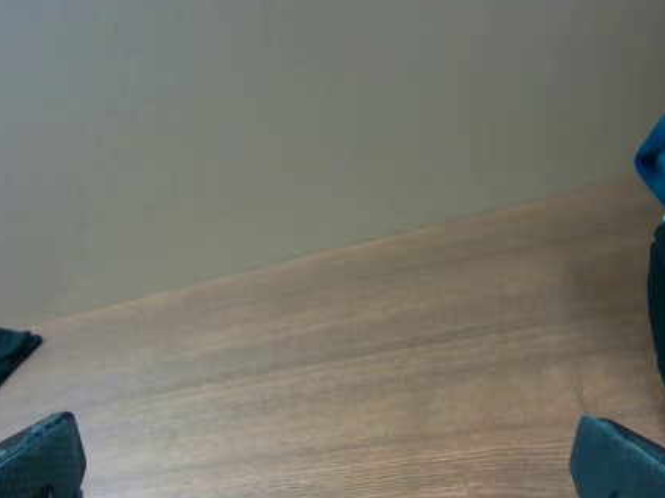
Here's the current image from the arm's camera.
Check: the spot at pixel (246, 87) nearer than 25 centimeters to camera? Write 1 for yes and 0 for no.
0
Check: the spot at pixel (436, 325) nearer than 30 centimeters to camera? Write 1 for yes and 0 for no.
0
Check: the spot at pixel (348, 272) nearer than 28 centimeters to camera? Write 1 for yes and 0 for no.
0
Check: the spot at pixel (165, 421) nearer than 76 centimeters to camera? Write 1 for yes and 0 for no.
1
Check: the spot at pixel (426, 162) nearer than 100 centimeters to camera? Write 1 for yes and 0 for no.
1
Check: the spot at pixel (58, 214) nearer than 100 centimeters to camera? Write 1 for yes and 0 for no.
1
